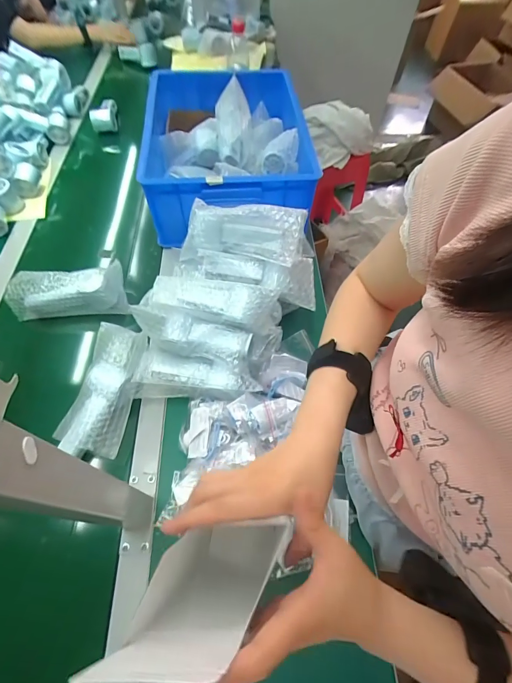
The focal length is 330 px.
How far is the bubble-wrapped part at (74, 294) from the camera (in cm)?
63.3
